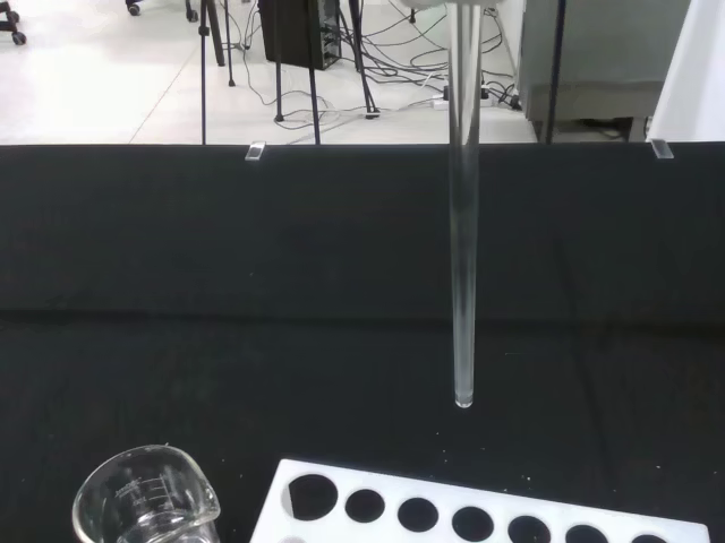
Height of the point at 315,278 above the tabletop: 0.0 centimetres
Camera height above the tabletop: 41.7 centimetres
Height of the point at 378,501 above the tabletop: 8.4 centimetres
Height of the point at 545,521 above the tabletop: 9.0 centimetres
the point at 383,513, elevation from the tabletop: 8.9 centimetres
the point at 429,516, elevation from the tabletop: 8.8 centimetres
